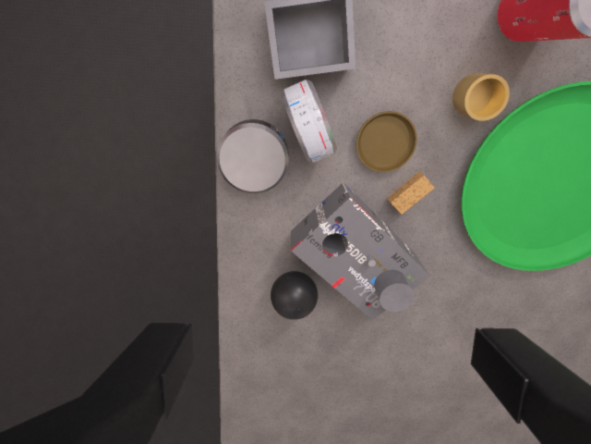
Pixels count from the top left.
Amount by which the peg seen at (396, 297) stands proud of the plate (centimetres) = 3.1
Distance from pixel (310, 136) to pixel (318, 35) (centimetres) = 12.3
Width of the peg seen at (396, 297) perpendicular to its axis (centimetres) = 4.3
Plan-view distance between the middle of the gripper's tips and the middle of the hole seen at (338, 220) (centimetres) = 13.0
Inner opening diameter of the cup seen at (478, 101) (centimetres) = 4.1
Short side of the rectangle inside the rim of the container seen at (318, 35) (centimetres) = 5.8
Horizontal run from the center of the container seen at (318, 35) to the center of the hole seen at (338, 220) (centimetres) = 20.0
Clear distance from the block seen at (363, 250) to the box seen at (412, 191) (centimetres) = 2.5
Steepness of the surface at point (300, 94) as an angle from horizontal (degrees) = 53
